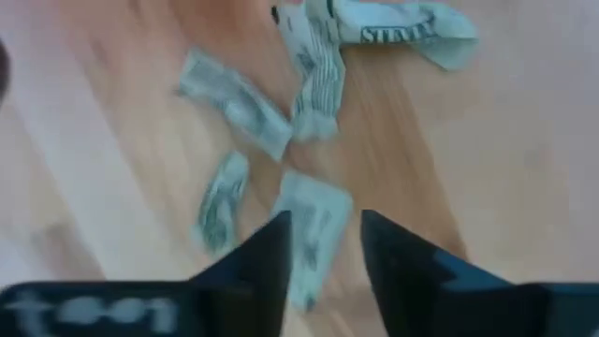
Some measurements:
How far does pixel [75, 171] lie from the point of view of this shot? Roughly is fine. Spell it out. fifteen centimetres
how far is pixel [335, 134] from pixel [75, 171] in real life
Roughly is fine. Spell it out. thirteen centimetres
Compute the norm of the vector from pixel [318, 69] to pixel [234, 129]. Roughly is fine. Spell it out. five centimetres
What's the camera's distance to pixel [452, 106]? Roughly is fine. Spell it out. twelve centimetres
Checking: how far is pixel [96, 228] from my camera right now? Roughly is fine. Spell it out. sixteen centimetres
